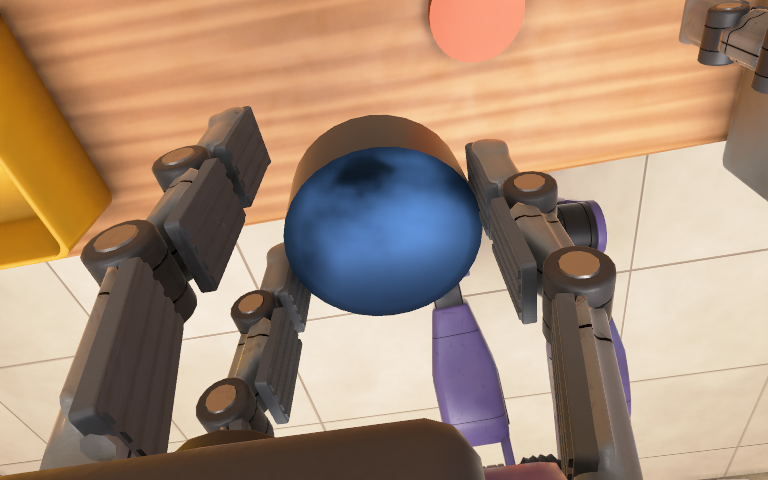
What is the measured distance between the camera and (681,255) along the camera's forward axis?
1381 mm

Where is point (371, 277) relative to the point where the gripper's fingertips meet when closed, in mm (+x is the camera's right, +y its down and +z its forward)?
(-2, 21, 9)

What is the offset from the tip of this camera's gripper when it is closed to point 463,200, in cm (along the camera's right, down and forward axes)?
(2.8, -0.5, -0.4)

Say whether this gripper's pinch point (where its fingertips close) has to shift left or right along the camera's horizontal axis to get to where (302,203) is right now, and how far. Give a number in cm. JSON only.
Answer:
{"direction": "left", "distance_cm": 2.3}

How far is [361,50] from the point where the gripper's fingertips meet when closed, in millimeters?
164

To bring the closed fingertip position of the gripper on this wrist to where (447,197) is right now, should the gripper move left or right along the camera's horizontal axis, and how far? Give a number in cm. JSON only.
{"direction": "right", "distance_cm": 2.2}

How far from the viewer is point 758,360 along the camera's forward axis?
5.469ft

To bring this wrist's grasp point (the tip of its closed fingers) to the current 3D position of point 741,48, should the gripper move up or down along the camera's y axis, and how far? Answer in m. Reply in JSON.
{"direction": "up", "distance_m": 0.067}

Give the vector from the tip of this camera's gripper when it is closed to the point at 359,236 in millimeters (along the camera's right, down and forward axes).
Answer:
(-5, 7, 0)

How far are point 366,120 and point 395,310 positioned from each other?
0.068 metres

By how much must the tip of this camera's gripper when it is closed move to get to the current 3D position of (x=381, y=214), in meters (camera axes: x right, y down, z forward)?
(0.002, 0.000, -0.004)

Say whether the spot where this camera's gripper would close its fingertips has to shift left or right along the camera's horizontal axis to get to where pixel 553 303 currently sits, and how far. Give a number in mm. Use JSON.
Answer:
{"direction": "right", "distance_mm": 38}

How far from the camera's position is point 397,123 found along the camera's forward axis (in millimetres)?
160

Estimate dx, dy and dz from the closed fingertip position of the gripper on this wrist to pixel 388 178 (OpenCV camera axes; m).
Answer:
(0.004, -0.011, -0.010)

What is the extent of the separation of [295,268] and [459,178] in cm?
6.2

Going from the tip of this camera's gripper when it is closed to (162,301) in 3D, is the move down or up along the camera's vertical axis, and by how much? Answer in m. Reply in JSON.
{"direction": "down", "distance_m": 0.020}

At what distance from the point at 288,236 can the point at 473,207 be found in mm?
60

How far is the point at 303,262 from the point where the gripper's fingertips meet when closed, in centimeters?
2.9

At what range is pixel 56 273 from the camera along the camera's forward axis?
1379 mm

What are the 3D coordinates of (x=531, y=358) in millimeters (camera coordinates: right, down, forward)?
(508, 408, 1639)
